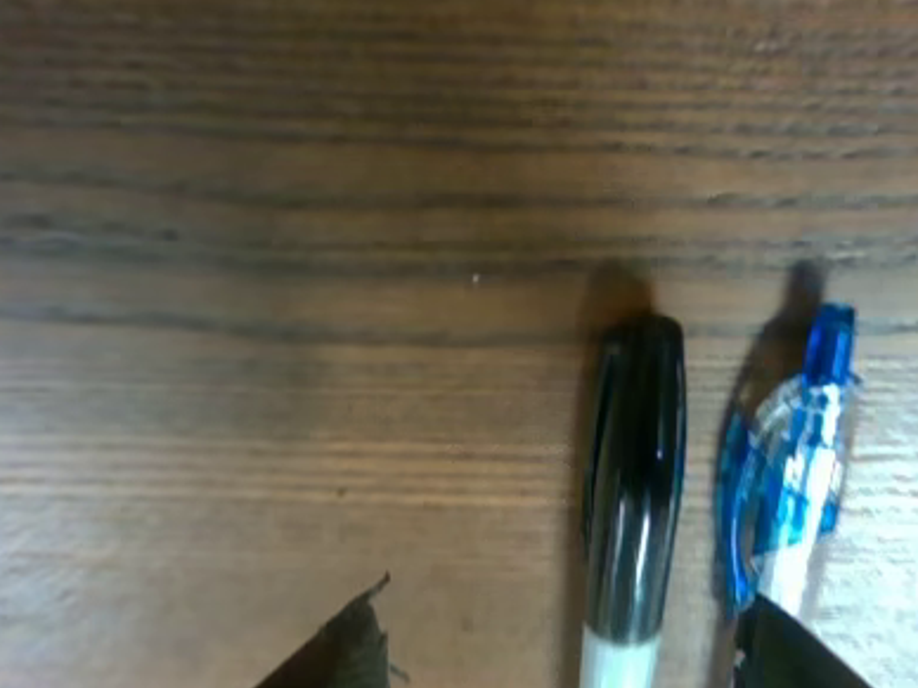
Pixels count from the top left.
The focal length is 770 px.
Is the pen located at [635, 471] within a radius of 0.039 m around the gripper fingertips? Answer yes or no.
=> yes
